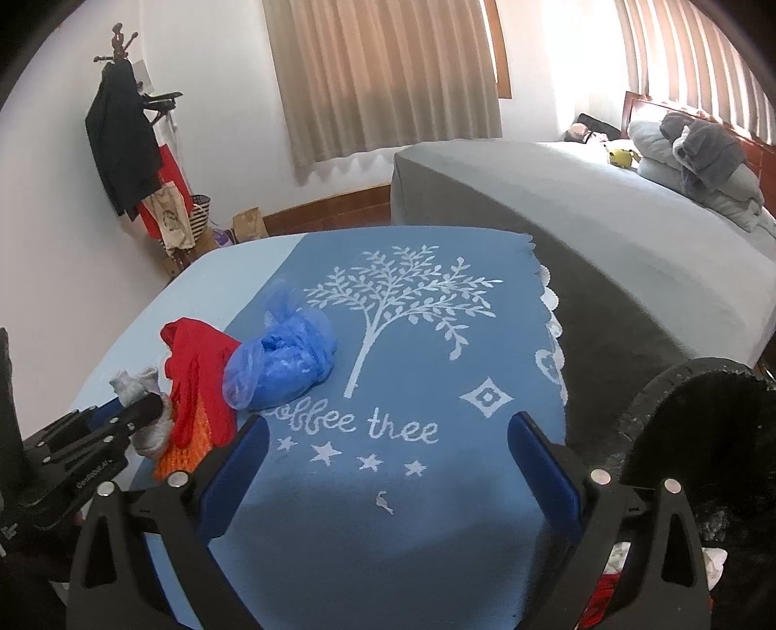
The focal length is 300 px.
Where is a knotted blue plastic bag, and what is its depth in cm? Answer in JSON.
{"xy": [270, 370], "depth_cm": 19.0}
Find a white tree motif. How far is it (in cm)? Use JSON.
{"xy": [386, 291], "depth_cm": 29.1}
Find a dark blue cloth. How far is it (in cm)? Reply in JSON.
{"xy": [316, 552], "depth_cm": 12.3}
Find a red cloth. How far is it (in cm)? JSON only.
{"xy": [200, 348], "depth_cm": 21.3}
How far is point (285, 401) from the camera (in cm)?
20.4
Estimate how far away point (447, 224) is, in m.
1.034
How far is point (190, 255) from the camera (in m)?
1.319
